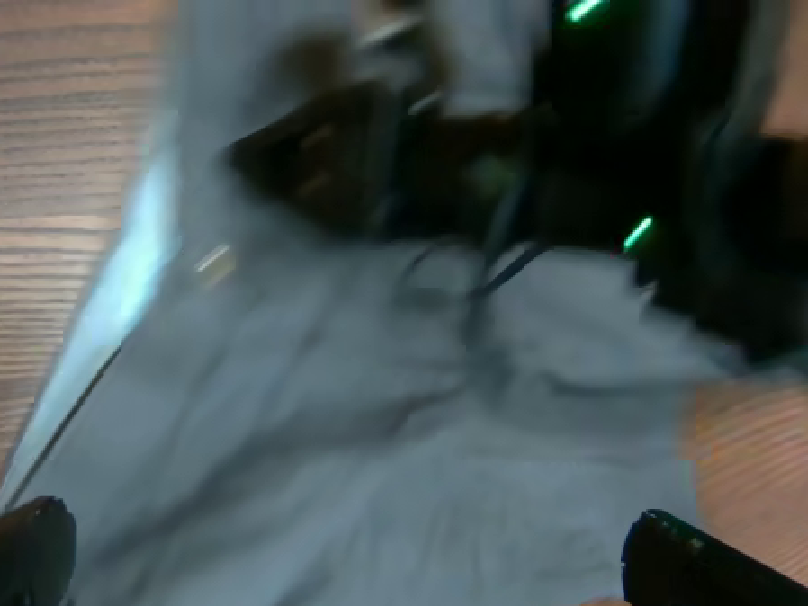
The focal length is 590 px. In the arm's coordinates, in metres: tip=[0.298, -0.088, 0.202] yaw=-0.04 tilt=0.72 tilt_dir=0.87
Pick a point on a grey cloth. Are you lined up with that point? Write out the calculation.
Grey cloth: pixel (344, 482)
Where the gripper would land, going straight down: (138, 428)
Error right in the picture ≈ 0.113 m
Error up in the picture ≈ -0.033 m
Picture right, in the arm's axes = (cos(yaw), sin(yaw)) = (cos(-0.04), sin(-0.04)) = (0.999, -0.040)
Picture up, in the arm's axes = (-sin(yaw), cos(yaw)) = (0.040, 0.999)
Move = error right × picture right + error up × picture up = 0.113 × (0.999, -0.040) + (-0.033) × (0.040, 0.999) = (0.112, -0.037) m
New position = tip + move = (0.298, -0.088) + (0.112, -0.037) = (0.410, -0.125) m
Length of the move = √(0.112² + (-0.037)²) = 0.118 m
Lined up (within 0.02 m)? 0.118 ≥ 0.02, so no
